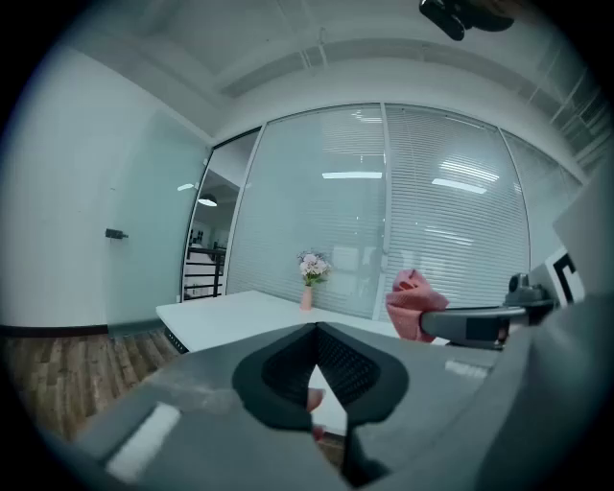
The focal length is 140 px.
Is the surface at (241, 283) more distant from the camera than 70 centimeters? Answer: Yep
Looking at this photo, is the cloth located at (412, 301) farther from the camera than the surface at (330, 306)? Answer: Nope
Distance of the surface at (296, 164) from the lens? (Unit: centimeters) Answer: 97.2 centimeters
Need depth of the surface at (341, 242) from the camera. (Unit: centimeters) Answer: 79.6 centimeters
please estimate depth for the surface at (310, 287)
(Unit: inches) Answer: 28.8 inches
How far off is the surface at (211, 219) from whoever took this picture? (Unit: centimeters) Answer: 199.1 centimeters
